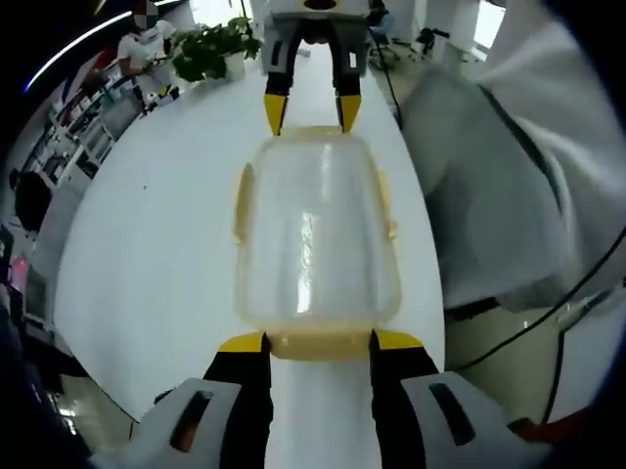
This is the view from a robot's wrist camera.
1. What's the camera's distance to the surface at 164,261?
I'd estimate 0.276 m.
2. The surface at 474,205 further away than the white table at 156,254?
No
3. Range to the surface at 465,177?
The surface at 465,177 sits about 0.252 m away.
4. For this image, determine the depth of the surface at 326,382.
Somewhere near 0.197 m.
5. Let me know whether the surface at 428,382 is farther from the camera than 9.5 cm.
No
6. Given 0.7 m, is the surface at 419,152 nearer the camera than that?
Yes
